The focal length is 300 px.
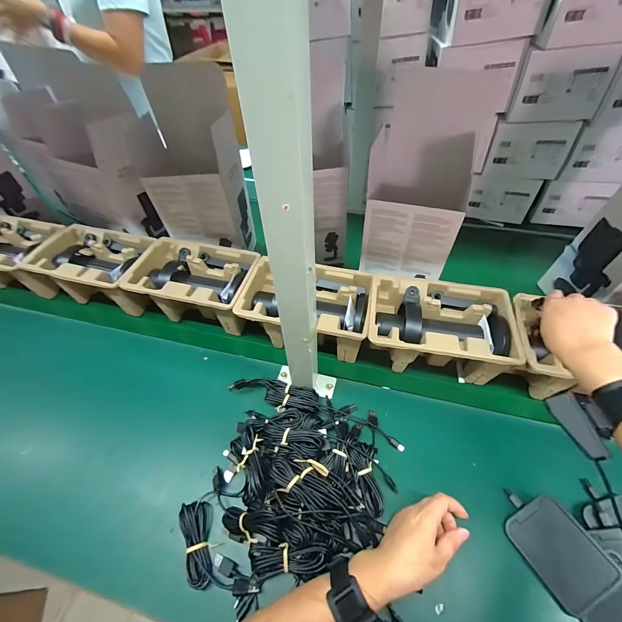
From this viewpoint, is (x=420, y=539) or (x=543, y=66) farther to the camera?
(x=543, y=66)

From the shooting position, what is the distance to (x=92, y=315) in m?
0.675

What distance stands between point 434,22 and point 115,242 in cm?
79.1

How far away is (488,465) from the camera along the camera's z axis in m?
0.433

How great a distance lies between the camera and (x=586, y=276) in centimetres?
54.4

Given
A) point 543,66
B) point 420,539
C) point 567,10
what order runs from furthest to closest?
point 543,66 → point 567,10 → point 420,539

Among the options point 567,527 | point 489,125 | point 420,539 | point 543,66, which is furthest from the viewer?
point 489,125

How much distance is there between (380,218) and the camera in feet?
1.623

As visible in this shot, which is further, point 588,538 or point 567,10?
point 567,10

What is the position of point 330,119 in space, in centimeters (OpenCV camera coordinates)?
(3.8, -37.1, 58.3)

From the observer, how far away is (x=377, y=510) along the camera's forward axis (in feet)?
1.282

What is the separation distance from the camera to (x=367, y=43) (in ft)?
1.789

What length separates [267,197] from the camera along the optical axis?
0.239m

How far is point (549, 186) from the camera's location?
68.7cm

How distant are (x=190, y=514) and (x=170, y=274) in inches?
15.36

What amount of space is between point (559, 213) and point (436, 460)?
689 millimetres

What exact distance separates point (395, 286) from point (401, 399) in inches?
7.48

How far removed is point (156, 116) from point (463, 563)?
84.0cm

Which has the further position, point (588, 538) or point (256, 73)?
point (588, 538)

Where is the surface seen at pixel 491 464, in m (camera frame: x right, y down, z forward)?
(0.260, 0.221, 0.433)

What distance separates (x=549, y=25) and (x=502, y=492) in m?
0.735

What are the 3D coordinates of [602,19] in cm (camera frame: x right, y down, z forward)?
(46.3, -46.3, 47.8)

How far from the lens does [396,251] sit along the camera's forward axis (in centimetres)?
53.5
